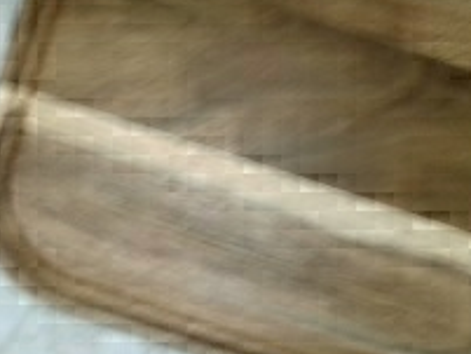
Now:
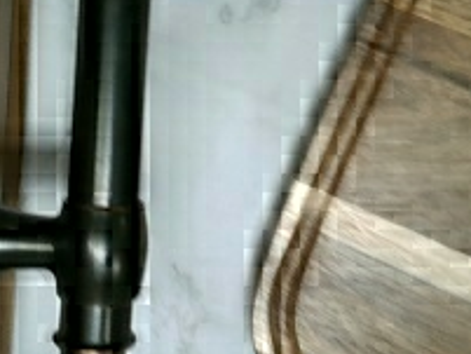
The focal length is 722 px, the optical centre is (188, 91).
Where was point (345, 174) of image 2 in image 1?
[41, 75]
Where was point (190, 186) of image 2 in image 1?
out of view
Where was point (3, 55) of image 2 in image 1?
out of view
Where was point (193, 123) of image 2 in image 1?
out of view
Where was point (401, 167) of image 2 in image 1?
[82, 66]
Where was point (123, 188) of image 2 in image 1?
out of view
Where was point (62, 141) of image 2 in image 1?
out of view
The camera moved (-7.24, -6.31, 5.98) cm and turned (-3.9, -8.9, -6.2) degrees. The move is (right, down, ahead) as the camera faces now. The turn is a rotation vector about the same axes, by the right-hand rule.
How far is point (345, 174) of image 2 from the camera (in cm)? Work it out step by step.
In image 1: (41, 75)
Lens distortion: small
With the camera's turn undone = (41, 75) rotated by (3.9, 8.9, 6.2) degrees = (160, 17)
Shift in x = 160 - 345 = -185 px
Pixels from centre = 160 - 188 = -28 px
Depth = (focal length * move right - pixels from centre * move ahead) / shift = (722 * (-7.24) - (-28) * 5.98) / (-185) = (-5227.28 - (-167.44)) / (-185) = -5059.84 / (-185) = 27.4 cm
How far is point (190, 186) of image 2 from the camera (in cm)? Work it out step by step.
In image 1: out of view, so can't triangulate
Depth ≈ 28.6 cm
